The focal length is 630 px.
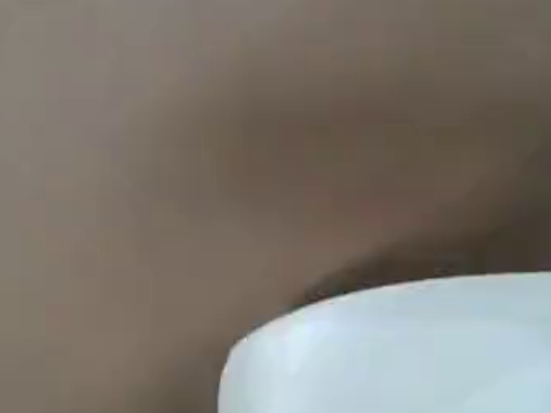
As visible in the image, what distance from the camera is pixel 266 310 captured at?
0.581 feet

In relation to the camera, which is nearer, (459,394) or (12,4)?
(12,4)

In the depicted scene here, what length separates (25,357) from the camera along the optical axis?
7.15 inches

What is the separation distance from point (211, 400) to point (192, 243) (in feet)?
0.169

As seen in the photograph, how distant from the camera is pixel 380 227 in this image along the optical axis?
17.0 centimetres

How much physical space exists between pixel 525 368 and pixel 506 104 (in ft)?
0.237

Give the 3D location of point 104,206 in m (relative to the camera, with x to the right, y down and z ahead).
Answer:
(-0.045, 0.000, 0.168)

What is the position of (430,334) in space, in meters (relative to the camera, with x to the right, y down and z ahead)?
(0.042, 0.035, 0.167)

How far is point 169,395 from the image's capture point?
0.608 feet

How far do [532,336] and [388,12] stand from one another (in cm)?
9.2

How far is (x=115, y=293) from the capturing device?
6.90 inches

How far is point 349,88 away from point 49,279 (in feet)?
0.315

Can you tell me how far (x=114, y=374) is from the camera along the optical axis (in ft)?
0.601

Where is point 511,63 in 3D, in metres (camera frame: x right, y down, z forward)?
(0.058, -0.034, 0.157)

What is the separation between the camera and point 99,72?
6.22 inches

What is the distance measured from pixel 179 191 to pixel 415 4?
0.243 feet

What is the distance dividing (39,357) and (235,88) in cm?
9.7

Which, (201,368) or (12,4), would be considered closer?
(12,4)

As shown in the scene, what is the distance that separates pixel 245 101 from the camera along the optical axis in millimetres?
160

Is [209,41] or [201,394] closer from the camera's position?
[209,41]

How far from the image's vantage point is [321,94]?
15.9 cm
